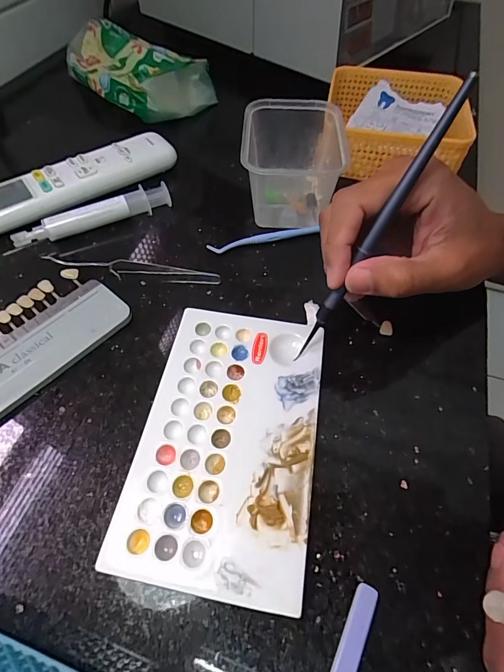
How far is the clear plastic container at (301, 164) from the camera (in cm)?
31.7
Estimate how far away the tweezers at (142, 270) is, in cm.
27.6
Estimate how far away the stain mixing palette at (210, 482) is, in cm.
20.8
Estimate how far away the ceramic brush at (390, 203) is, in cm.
19.7
